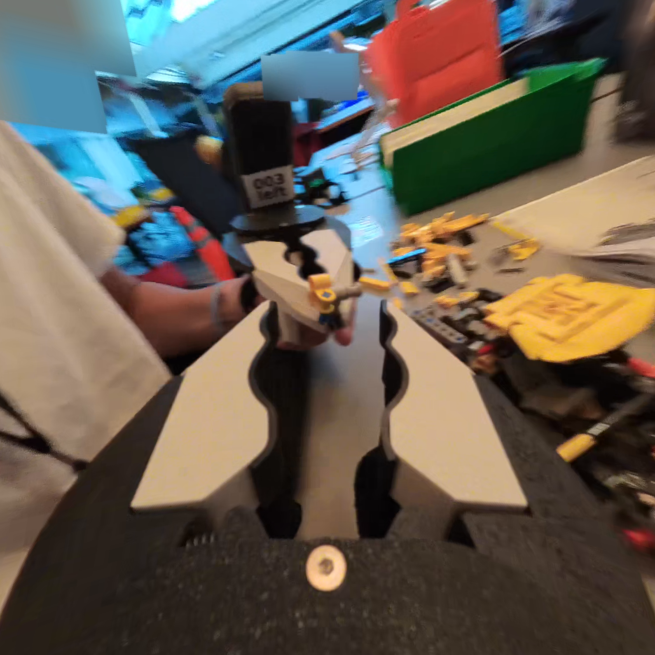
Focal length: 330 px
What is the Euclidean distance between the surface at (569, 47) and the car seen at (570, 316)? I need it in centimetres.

113.3 centimeters.

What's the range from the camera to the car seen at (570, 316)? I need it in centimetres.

16.4 centimeters.

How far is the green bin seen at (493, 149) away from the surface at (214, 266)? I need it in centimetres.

226.8 centimeters.

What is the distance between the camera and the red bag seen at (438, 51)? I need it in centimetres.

87.2 centimeters.

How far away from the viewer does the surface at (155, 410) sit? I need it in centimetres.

8.2 centimeters.

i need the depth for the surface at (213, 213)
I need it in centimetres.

115.1 centimeters.

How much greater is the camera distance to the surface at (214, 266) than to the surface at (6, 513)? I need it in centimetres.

227.9 centimeters.

